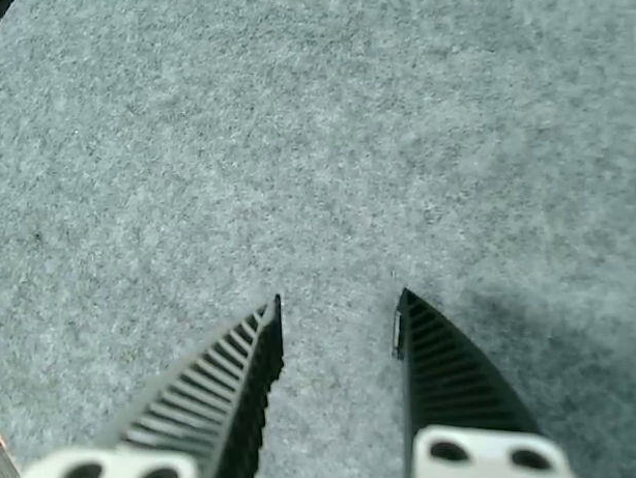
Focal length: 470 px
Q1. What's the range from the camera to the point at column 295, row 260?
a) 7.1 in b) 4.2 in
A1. a

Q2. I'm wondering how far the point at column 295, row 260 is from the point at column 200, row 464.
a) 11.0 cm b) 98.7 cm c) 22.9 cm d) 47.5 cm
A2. a

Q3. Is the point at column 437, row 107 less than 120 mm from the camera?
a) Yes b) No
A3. b

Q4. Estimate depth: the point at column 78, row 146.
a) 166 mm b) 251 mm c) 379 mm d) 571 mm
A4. b

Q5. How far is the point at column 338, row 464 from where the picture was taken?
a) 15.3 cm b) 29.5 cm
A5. a

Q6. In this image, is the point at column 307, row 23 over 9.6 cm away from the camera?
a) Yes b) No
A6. a

